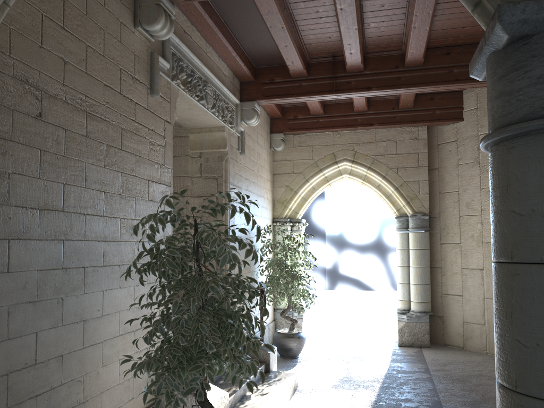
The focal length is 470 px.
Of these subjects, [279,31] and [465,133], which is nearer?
[279,31]

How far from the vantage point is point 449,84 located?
4.71 m

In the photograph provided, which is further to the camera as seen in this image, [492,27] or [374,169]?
[374,169]

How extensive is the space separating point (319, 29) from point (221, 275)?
2740 mm

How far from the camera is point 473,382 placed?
4.57 m

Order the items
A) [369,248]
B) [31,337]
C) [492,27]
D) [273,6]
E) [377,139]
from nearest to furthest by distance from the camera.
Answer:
[492,27]
[31,337]
[273,6]
[377,139]
[369,248]

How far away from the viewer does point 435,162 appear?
253 inches

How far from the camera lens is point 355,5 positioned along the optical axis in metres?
3.57

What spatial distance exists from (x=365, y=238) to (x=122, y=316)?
6053mm

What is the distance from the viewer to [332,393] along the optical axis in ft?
14.0

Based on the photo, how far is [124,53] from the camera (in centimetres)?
284

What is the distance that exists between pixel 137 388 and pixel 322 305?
32.8 ft

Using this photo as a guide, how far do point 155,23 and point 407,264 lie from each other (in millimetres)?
4673

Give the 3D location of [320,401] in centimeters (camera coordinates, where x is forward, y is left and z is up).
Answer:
(404, -41, -151)

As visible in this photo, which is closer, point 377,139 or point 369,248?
point 377,139

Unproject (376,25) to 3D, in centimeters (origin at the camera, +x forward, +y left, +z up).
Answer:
(428, -95, 182)

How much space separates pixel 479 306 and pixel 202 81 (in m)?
4.27

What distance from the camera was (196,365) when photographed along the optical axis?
6.94ft

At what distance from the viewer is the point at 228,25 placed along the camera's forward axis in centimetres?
422

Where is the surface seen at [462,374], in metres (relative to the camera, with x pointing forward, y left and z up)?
(4.84, -1.96, -1.53)

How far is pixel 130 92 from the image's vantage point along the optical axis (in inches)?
114

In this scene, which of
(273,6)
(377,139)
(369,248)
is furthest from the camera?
(369,248)

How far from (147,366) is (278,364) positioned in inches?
136
